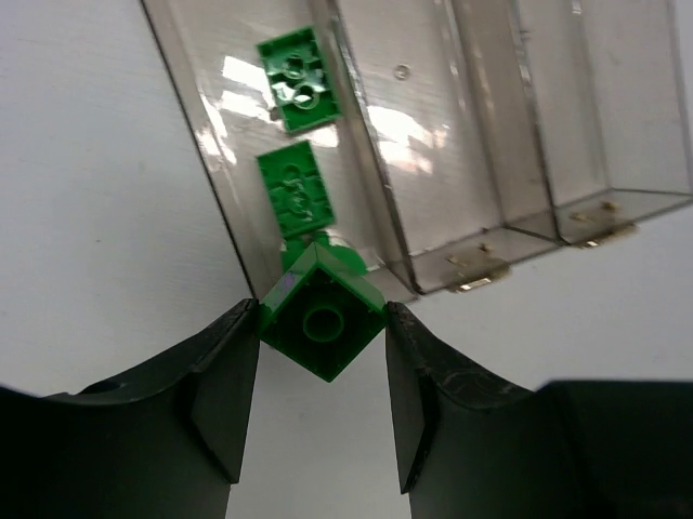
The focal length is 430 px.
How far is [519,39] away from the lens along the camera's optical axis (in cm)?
25.4

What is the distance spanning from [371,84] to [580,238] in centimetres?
14.7

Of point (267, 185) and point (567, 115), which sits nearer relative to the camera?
point (267, 185)

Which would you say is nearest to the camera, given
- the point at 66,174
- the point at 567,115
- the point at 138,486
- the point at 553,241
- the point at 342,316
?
the point at 138,486

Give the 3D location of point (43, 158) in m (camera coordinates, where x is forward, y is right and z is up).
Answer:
(0.242, -0.169, 0.061)

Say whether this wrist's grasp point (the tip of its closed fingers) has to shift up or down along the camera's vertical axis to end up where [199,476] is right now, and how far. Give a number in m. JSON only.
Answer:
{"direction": "down", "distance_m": 0.025}

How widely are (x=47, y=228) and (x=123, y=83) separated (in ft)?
0.318

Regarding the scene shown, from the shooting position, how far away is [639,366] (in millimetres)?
313

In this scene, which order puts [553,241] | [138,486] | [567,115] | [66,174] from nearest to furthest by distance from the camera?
[138,486] → [553,241] → [66,174] → [567,115]

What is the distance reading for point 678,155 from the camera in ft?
0.742

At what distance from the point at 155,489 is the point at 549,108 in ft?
0.947

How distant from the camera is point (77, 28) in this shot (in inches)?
9.05

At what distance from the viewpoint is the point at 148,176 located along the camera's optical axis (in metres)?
0.250

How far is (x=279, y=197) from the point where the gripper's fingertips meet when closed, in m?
0.105

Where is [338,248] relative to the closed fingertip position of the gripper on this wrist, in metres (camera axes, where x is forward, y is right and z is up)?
(0.084, 0.005, 0.025)

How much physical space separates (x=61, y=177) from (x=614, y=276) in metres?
0.363

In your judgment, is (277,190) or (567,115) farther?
(567,115)

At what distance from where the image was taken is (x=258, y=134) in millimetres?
251

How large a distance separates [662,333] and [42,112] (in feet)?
1.420

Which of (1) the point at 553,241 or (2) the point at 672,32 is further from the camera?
(2) the point at 672,32

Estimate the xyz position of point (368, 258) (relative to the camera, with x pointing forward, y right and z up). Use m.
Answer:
(0.273, 0.019, 0.003)

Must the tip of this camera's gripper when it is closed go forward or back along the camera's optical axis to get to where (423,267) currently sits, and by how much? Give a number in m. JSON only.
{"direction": "forward", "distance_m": 0.100}

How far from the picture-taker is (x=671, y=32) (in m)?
0.253

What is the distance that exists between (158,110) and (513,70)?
8.38 inches

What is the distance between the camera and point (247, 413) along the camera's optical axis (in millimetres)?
123

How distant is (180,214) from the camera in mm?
256

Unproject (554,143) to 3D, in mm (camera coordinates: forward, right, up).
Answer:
(270, 139, 77)
